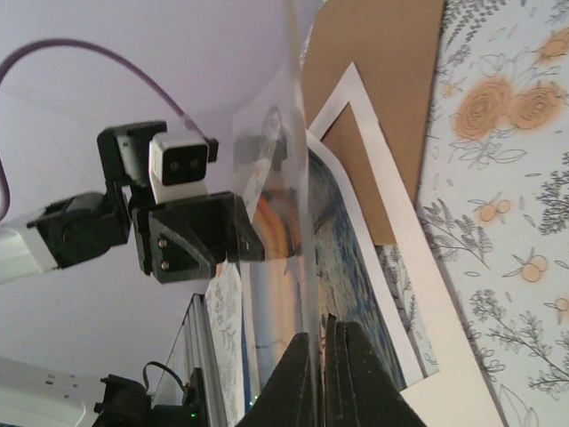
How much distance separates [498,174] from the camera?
226 millimetres

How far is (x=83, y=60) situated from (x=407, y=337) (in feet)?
2.144

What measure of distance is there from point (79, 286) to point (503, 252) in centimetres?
78.1

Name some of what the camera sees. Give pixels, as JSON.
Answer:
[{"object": "clear sheet", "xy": [281, 213]}]

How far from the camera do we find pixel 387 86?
366 millimetres

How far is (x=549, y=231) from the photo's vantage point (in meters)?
0.187

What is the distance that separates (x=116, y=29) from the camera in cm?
63.7

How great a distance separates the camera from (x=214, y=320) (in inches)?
26.30

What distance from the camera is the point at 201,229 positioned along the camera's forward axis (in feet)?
1.199

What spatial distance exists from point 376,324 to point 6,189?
2.220 ft

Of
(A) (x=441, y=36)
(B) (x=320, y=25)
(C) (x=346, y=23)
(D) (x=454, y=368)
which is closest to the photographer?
(D) (x=454, y=368)

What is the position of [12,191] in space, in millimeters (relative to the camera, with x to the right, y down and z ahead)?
(-462, -37, 683)

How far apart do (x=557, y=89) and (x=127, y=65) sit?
0.639 m

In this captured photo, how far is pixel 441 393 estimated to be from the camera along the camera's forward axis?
21.7cm

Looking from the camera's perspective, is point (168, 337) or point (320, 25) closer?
point (320, 25)

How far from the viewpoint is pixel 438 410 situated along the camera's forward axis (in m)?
0.215

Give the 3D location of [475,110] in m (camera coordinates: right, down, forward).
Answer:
(0.134, -0.072, 0.258)

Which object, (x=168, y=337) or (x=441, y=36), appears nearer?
(x=441, y=36)
